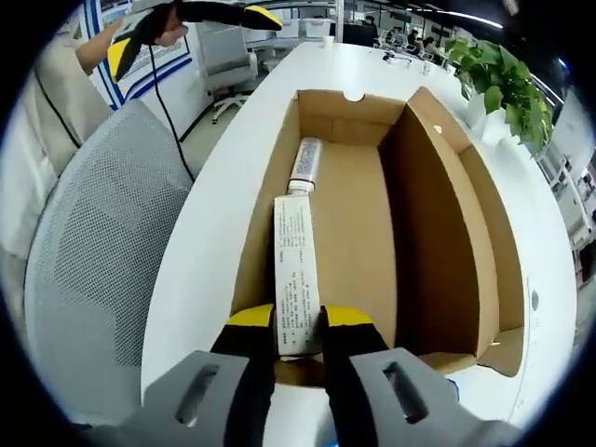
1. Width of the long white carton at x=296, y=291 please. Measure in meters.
0.027 meters
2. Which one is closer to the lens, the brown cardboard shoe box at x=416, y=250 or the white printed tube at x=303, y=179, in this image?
the brown cardboard shoe box
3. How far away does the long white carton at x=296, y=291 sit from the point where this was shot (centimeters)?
11.9 centimeters
